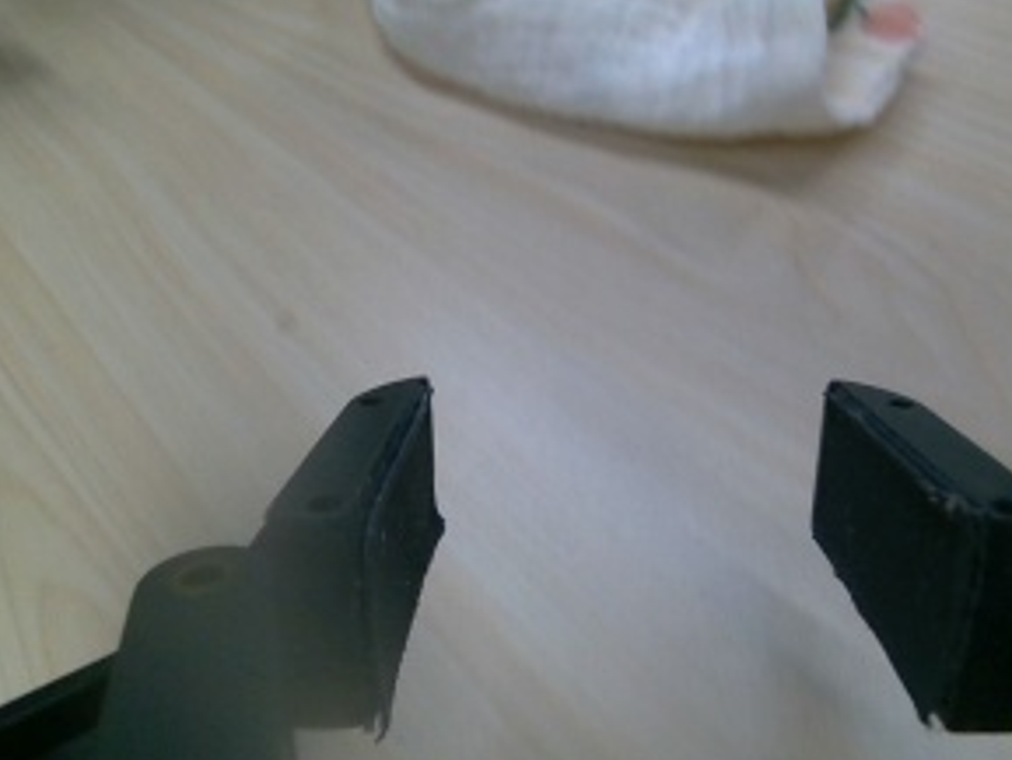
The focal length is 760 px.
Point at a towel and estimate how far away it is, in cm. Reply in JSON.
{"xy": [642, 50], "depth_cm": 20.6}
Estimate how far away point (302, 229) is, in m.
0.22
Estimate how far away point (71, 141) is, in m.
0.27
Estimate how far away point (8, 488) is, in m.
0.19
